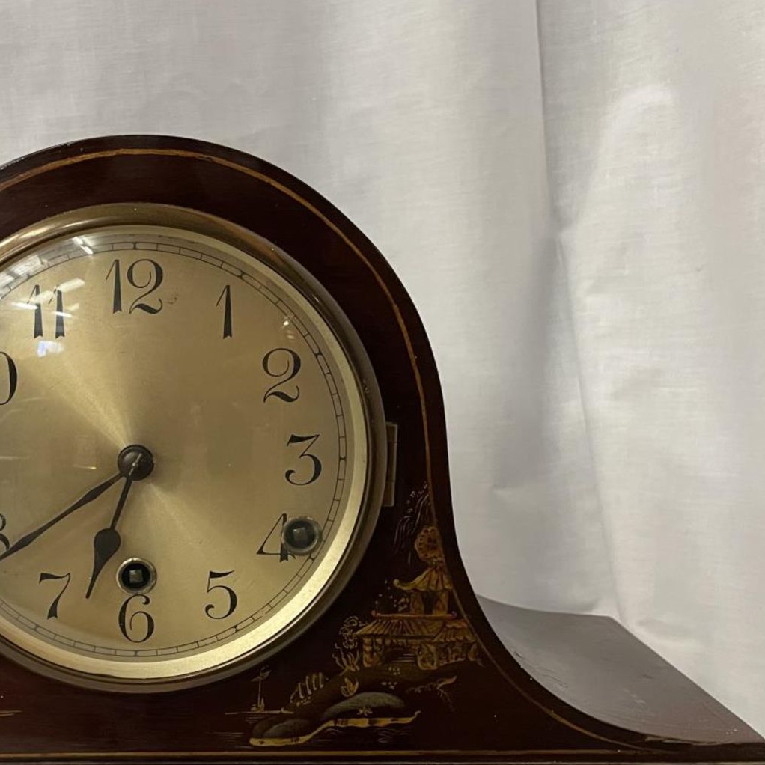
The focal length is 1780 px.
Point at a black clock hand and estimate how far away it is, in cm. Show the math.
Location: (109, 534)
Opposite edges: (87, 597), (143, 447)
Size in the image = √((143 − 87)² + (597 − 447)²) = 160 px
Actual size ≈ 5.0 cm
Depth = focal length × actual size ÷ size in the image = 1780 × 5.0 ÷ 160 = 55.6 cm
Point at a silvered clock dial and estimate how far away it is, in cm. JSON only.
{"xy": [135, 448], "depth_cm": 55.6}
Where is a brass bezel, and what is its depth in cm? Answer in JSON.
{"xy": [190, 225], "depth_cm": 55.0}
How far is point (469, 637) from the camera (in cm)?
57.8
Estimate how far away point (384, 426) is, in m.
0.559
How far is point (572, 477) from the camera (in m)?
0.773
